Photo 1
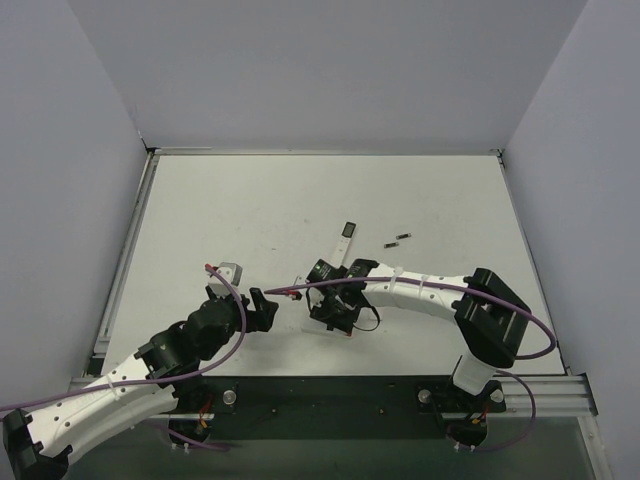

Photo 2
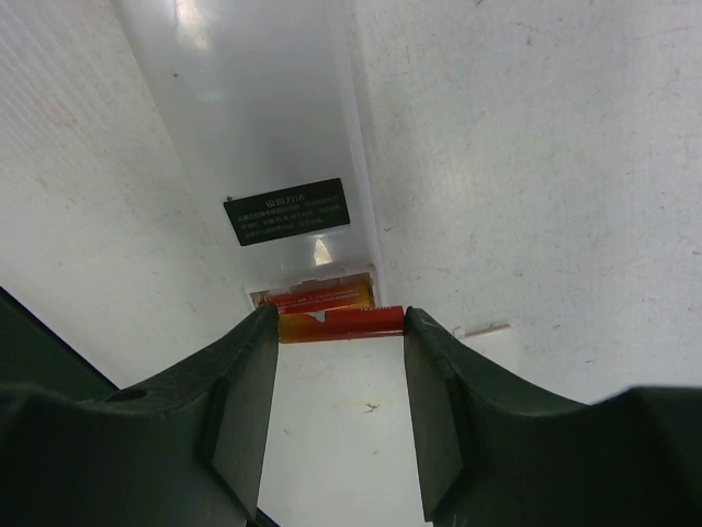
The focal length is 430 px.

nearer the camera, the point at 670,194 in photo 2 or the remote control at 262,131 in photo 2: the remote control at 262,131 in photo 2
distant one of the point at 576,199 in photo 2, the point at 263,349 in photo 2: the point at 576,199 in photo 2
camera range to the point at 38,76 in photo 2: 12 cm
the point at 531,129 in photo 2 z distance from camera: 14 cm
